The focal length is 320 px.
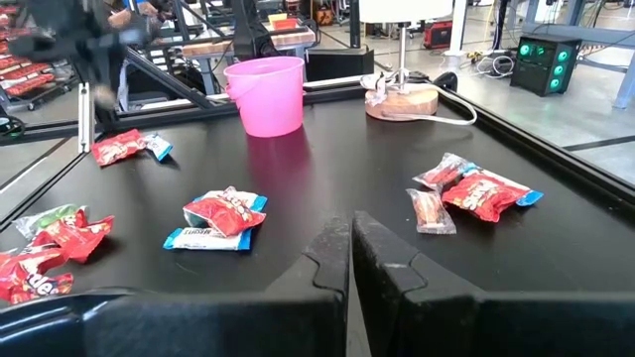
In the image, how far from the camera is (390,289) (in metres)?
0.067

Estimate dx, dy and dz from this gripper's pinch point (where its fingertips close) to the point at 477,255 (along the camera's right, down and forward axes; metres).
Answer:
(0.140, 0.054, 0.187)

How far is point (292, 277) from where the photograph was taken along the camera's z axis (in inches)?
2.54

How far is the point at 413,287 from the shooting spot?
6.0 cm

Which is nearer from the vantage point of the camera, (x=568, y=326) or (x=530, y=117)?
(x=568, y=326)

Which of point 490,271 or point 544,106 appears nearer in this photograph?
point 490,271

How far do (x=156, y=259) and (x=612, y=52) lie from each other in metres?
4.369

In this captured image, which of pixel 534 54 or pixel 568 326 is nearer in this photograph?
pixel 568 326

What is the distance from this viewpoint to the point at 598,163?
1.851 metres

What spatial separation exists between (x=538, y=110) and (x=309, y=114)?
2.696 m

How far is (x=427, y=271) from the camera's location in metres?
0.066

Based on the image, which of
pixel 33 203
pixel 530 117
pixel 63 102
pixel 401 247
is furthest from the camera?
pixel 63 102

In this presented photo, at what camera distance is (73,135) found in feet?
2.382

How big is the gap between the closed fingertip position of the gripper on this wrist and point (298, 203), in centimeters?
28.9

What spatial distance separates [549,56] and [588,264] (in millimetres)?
3209

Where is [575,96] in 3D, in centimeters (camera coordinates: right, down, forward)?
(226.9, -69.6, 277.4)

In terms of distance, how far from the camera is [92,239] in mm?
347

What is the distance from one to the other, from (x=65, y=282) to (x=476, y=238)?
1.317 ft

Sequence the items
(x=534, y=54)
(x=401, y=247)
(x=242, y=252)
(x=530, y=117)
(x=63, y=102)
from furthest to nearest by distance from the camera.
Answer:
(x=63, y=102)
(x=534, y=54)
(x=530, y=117)
(x=242, y=252)
(x=401, y=247)

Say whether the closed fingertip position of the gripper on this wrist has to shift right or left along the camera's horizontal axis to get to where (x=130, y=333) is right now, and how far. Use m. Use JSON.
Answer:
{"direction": "left", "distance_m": 0.031}

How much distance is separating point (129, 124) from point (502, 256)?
0.750 m

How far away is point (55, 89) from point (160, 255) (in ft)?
18.867

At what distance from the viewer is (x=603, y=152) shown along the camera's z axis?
76.84 inches

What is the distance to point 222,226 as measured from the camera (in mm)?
333

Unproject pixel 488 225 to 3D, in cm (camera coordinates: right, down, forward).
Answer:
(17.9, 5.0, 33.0)

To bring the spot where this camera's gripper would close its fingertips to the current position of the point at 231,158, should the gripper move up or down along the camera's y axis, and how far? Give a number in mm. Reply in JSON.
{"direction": "up", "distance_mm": 49}

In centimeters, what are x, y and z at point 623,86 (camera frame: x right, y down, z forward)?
(232.8, -67.8, 241.2)
